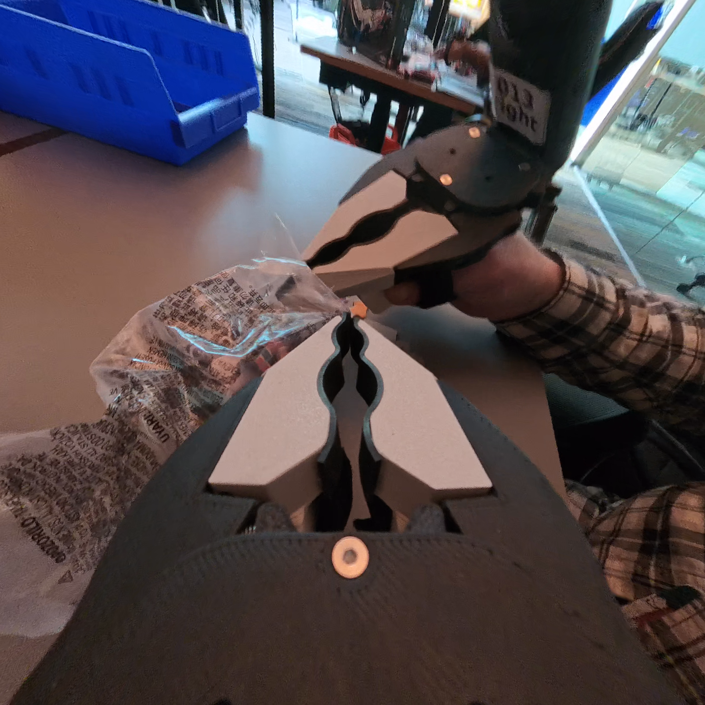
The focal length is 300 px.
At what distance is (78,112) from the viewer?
334 mm

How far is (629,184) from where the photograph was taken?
133.27 inches

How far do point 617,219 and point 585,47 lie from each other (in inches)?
143.69

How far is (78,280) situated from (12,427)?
12.3cm

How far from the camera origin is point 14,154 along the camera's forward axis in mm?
311

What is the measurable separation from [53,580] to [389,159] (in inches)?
9.95

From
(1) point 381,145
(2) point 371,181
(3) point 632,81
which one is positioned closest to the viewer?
(2) point 371,181

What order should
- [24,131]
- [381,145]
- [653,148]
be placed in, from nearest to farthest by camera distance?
[24,131] → [381,145] → [653,148]

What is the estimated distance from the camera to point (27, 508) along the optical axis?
0.10 m

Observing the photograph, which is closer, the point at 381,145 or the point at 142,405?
the point at 142,405

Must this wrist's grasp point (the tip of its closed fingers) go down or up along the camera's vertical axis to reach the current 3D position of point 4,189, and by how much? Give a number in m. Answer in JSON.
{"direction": "up", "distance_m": 0.137}

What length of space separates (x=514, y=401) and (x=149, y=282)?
1.050 feet

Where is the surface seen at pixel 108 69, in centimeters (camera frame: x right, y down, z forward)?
(-24.0, -27.9, 29.1)

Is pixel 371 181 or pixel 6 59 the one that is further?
pixel 6 59

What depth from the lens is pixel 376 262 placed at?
0.510 ft

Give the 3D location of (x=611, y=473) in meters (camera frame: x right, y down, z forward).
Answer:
(0.391, 0.183, 0.447)

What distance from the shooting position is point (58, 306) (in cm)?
21.5

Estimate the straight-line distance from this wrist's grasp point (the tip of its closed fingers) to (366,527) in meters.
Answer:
0.12

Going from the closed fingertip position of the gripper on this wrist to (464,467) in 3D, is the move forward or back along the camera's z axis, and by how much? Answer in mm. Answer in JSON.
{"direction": "back", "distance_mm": 84}

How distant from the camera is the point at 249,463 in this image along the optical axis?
0.226 feet

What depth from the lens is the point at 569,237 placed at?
7.364ft

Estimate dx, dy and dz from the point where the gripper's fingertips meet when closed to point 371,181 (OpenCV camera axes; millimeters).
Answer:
(12, -88, 28)

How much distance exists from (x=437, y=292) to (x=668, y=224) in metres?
4.24

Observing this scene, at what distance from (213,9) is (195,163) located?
2.92 metres

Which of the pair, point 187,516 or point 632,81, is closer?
point 187,516

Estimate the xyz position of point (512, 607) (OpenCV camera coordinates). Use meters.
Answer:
(0.024, 0.038, 0.044)

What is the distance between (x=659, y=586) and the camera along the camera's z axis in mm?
210
